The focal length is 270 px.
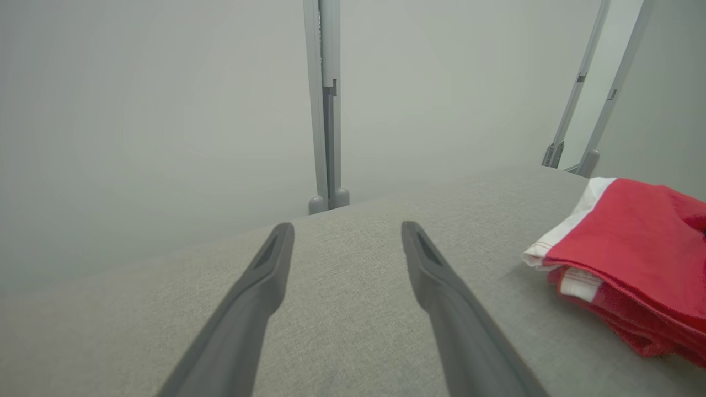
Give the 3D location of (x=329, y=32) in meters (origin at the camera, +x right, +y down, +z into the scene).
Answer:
(-0.048, -0.358, 0.532)

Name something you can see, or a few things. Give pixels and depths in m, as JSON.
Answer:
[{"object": "garment", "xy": [628, 248], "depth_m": 0.202}]

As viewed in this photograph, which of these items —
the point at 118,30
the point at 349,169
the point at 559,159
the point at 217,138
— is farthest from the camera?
the point at 559,159

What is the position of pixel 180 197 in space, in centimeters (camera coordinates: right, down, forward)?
(-33.9, -2.8, 52.6)

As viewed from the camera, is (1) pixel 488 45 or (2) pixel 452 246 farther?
(1) pixel 488 45

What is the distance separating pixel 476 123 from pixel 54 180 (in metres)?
1.00

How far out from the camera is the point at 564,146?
1.11 m

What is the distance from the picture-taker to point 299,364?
18.4 centimetres

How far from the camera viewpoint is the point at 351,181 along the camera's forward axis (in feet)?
2.40

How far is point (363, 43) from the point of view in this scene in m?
0.57

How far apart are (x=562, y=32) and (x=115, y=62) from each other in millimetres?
1186

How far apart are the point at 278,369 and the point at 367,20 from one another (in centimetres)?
63.1

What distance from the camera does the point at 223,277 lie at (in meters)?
0.26

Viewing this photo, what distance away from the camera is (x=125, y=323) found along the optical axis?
0.710ft

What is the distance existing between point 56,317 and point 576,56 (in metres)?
1.42

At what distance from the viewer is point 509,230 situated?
1.057 ft

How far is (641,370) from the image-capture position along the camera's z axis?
177 millimetres

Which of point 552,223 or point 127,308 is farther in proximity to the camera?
point 552,223
